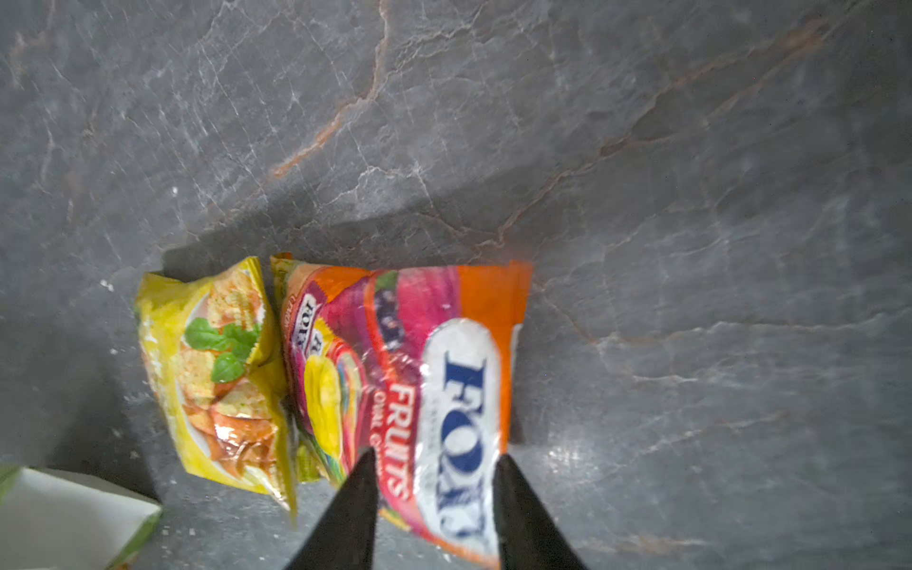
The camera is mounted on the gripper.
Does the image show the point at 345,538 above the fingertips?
No.
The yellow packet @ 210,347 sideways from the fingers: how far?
Best guess: 4.3 inches left.
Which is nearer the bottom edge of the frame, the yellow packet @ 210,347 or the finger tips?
The finger tips are closer to the bottom edge than the yellow packet @ 210,347.
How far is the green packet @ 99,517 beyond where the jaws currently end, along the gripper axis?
Approximately 3.5 inches.
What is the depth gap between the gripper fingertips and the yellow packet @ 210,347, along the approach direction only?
2.6 inches ahead.
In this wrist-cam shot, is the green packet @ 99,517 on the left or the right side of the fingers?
Hmm, left.
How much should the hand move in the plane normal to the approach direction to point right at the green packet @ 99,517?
The gripper should go 10.4 inches left and 7.1 inches down.
